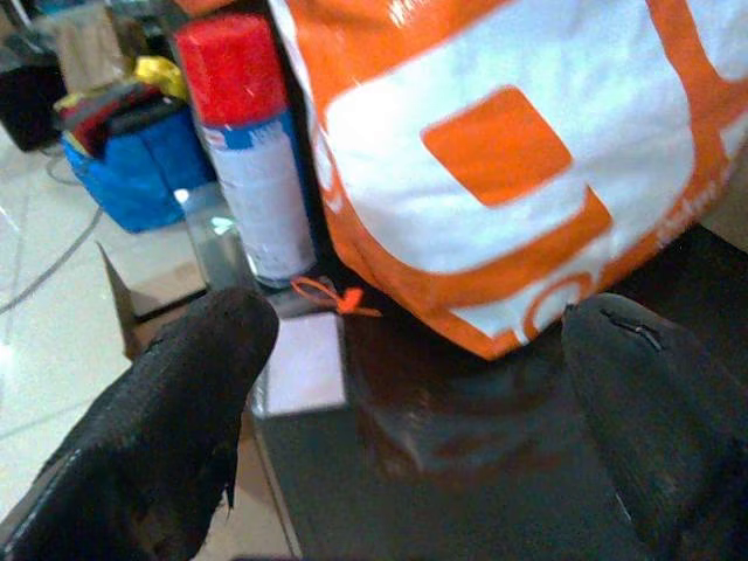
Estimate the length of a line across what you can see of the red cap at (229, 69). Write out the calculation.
Physical size ≈ 5.6 cm
Edge pixels: (187, 80), (277, 58)
Apparent size = √((277 − 187)² + (80 − 58)²) = 93 px
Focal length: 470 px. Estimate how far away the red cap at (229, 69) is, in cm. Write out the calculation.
Depth = focal length × physical size / apparent size = 470 × 5.6 / 93 = 28.3 cm
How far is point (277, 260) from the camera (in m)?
0.38
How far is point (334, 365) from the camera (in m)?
0.34
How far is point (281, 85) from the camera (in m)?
0.29
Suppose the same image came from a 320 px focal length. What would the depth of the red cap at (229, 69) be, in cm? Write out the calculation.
Depth = focal length × physical size / apparent size = 320 × 5.6 / 93 = 19.3 cm
